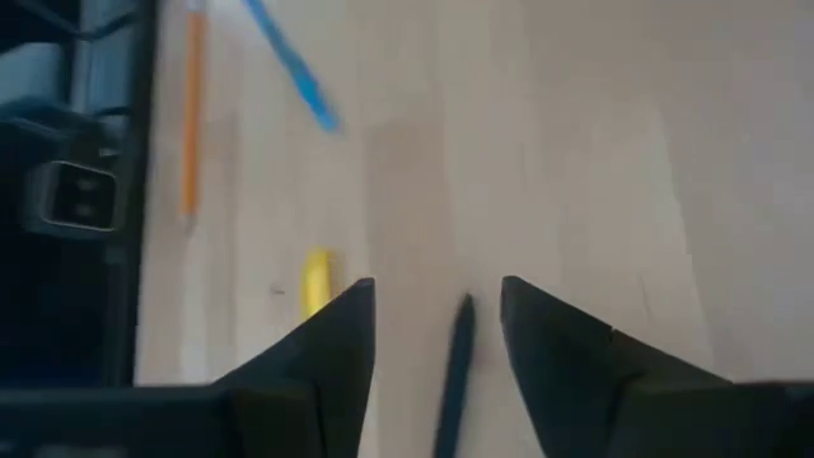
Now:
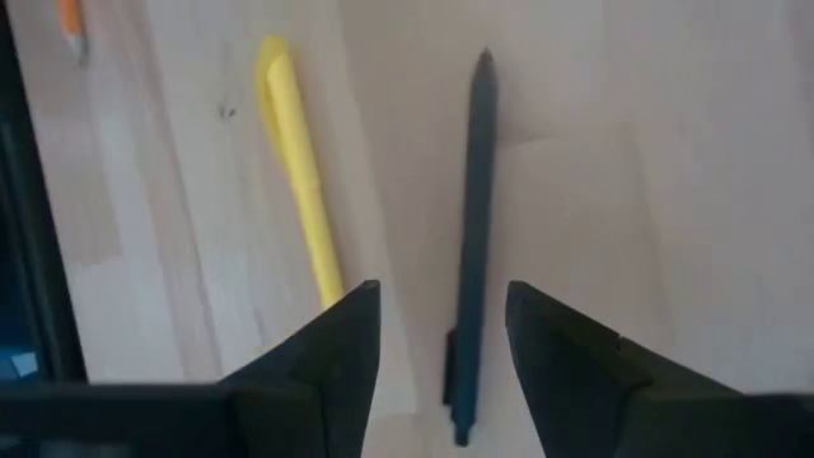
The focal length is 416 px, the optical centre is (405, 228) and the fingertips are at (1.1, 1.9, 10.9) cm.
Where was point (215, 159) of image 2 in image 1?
[261, 324]
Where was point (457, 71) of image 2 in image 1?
[448, 295]
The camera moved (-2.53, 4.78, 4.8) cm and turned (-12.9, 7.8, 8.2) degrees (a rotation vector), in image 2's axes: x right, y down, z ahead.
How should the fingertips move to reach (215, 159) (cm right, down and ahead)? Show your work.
Match in image 1: (261, 324)
Lens distortion: small
With the camera's turn undone = (261, 324) rotated by (12.9, -7.8, -8.2) degrees = (209, 255)
Parallax in y = 255 - 159 = 96 px
Pixels from centre = 255 - 228 = 27 px
Depth = (focal length × move down - pixels from centre × move ahead) / parallax = (416 × 4.78 - 27 × 4.8) / 96 = (1988.48 - 129.6) / 96 = 1858.88 / 96 = 19.4 cm
Right of the camera = (x - centre x) × depth / focal length = (215 - 405) × 19.4 / 416 = -8.9 cm
Down from the camera = (y - centre y) × depth / focal length = (159 - 228) × 19.4 / 416 = -3.2 cm
Offset = (right, down, depth) - fingertips = (-8.9, -3.2, 19.4) - (1.1, 1.9, 10.9) = (-10.0, -5.1, 8.5) cm
Between the fingers? no
